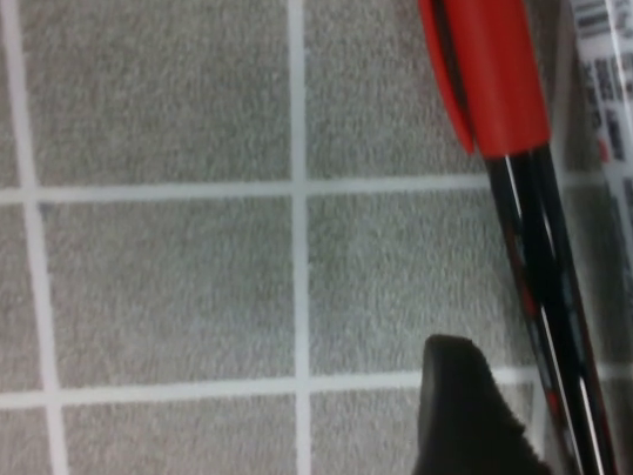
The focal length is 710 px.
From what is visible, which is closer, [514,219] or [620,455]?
[514,219]

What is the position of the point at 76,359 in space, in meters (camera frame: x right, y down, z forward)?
(-0.045, 0.023, 0.135)

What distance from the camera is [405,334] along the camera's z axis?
0.456ft

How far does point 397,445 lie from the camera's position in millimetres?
144

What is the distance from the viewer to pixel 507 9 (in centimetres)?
11.8

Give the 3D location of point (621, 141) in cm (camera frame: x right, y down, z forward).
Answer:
(5.1, -1.6, 12.2)

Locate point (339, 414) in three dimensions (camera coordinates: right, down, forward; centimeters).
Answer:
(0.5, 3.5, 14.2)

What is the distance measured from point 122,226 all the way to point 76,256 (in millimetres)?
10

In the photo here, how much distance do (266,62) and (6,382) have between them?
0.077 meters

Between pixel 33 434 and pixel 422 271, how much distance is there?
8.1 cm

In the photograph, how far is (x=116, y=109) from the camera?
0.412 feet

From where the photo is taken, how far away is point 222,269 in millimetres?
133

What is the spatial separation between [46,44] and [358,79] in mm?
54

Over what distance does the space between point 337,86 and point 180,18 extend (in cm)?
3.0

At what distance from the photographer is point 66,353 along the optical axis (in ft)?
0.441

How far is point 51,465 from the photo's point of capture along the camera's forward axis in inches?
5.48

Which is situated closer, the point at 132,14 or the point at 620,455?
the point at 132,14

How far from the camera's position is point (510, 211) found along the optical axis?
0.415 feet

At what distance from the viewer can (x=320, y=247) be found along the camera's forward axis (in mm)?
134

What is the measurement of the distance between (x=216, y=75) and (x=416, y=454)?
0.084m
